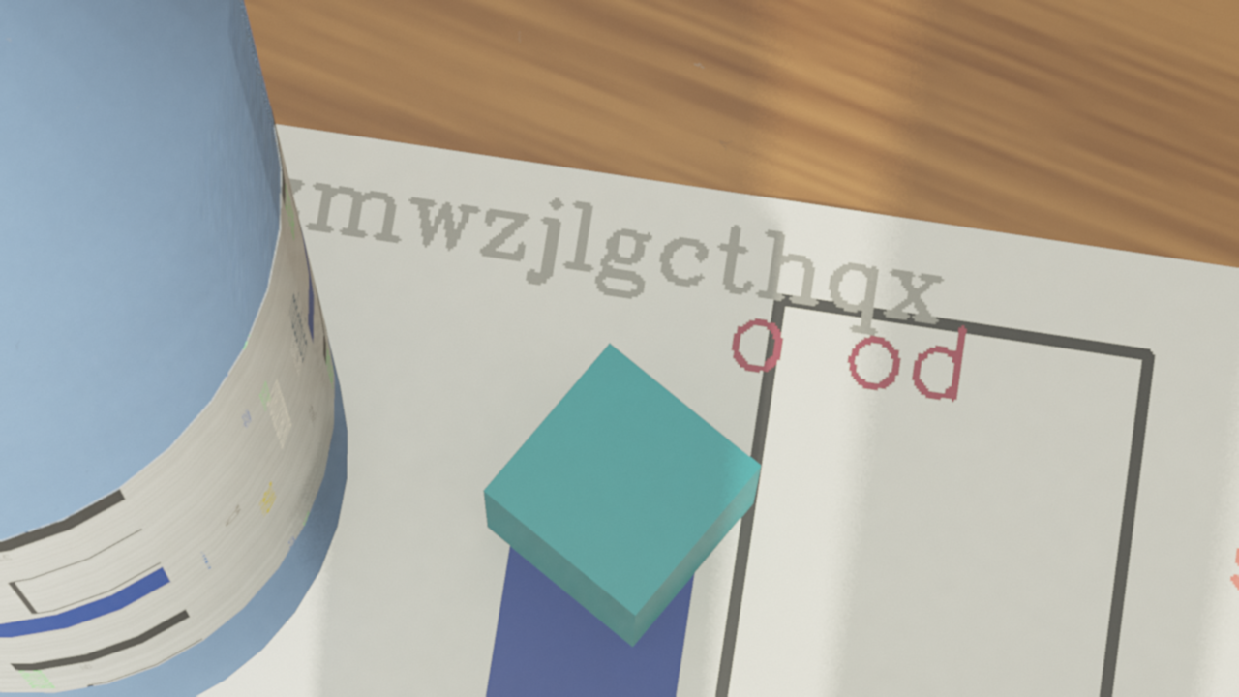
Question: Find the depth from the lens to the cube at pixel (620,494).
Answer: 62.8 cm

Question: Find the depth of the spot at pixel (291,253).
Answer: 52.8 cm

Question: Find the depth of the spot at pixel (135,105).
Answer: 41.9 cm

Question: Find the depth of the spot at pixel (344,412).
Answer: 65.4 cm

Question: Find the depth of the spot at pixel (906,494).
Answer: 65.9 cm

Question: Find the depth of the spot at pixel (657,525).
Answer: 62.7 cm

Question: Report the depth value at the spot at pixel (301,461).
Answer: 58.8 cm

